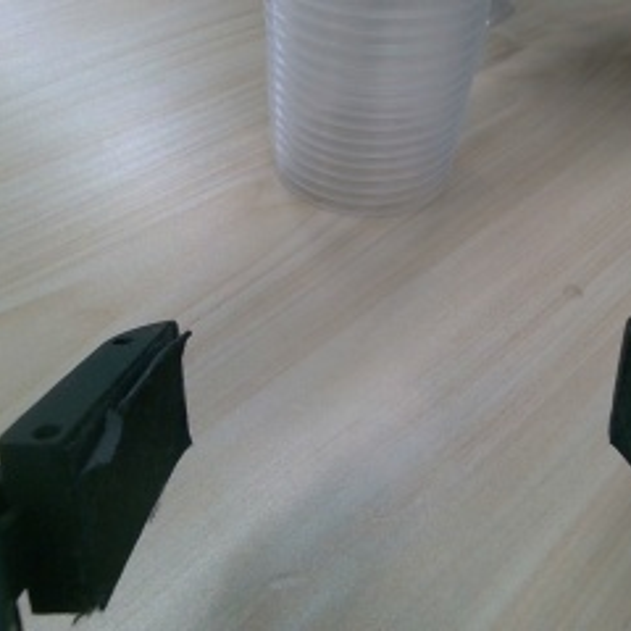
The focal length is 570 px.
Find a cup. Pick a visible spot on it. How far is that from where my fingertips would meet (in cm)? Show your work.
Where the fingertips would meet: at (393, 353), depth ≈ 11.4 cm
Cup: at (374, 59), depth ≈ 16.3 cm
Ahead = object depth - fingertip depth = 16.3 - 11.4 = 4.9 cm
Right of the fingertips ≈ -0.1 cm
Down from the fingertips ≈ -8.1 cm
Total distance = sqrt(ahead^2 + right^2 + down^2) = sqrt(4.9^2 + (-0.1)^2 + (-8.1)^2) = 9.5 cm
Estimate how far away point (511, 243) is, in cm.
20.3
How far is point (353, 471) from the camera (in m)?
0.149
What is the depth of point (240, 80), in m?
0.257
